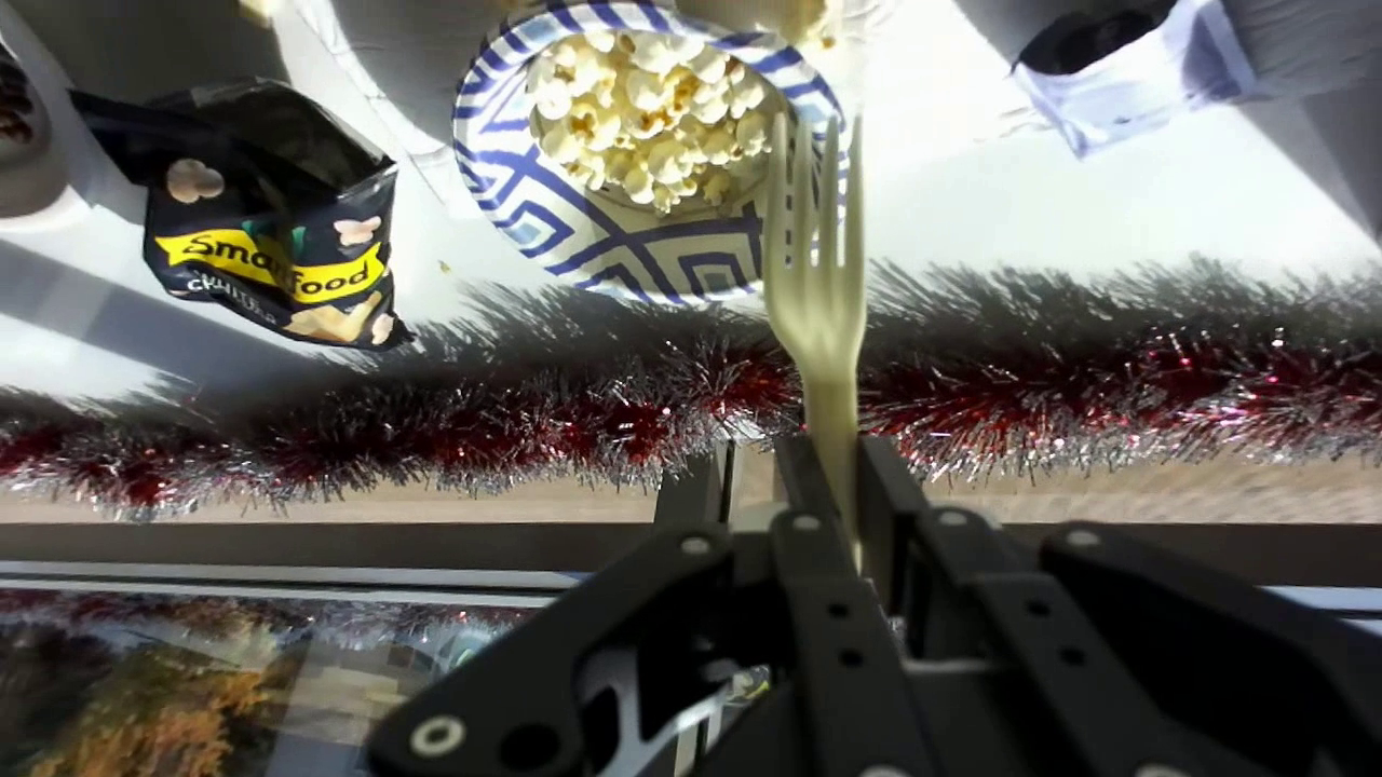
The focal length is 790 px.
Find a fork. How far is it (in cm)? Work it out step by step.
Pixel: (822, 324)
Edge pixels: (778, 339), (863, 338)
Apparent size = √((863 - 778)² + (339 - 338)²) = 85 px
Real size ≈ 1.9 cm
Distance = focal length × real size / apparent size = 790 × 1.9 / 85 = 17.7 cm
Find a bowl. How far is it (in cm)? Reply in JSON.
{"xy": [617, 243], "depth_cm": 35.6}
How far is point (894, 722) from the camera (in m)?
0.076
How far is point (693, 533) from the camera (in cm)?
12.1
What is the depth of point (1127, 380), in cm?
41.2
